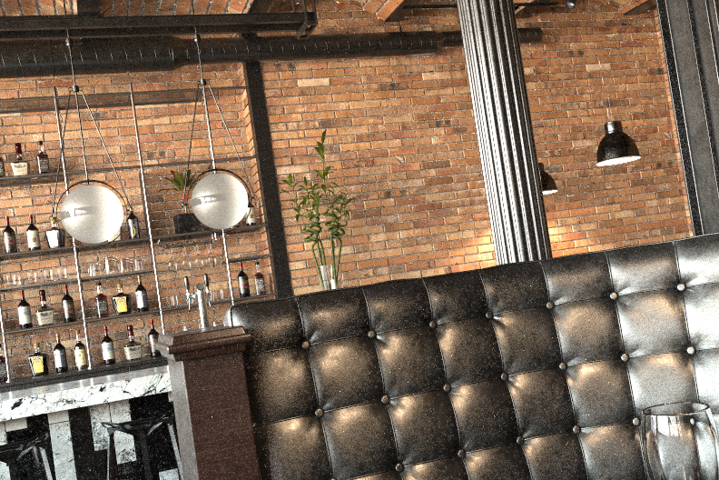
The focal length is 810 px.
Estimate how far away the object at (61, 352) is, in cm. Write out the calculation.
Edge pixels: (57, 332), (62, 372)
Physical span ≈ 30.7 cm
Apparent span = √((62 − 57)² + (372 − 332)²) = 40 px
Distance = focal length × physical span / apparent span = 810 × 30.7 / 40 = 621.7 cm
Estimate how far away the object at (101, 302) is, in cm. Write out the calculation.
Edge pixels: (99, 282), (103, 317)
Physical span ≈ 27.7 cm
Apparent span = √((103 − 99)² + (317 − 282)²) = 35 px
Distance = focal length × physical span / apparent span = 810 × 27.7 / 35 = 641.1 cm
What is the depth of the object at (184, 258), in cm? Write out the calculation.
Edge pixels: (181, 246), (185, 271)
Physical span ≈ 20.7 cm
Apparent span = √((185 − 181)² + (271 − 246)²) = 25 px
Distance = focal length × physical span / apparent span = 810 × 20.7 / 25 = 670.7 cm
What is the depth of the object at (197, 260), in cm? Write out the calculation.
Edge pixels: (199, 241), (198, 268)
Physical span ≈ 21.8 cm
Apparent span = √((199 − 198)² + (268 − 241)²) = 27 px
Distance = focal length × physical span / apparent span = 810 × 21.8 / 27 = 654.0 cm
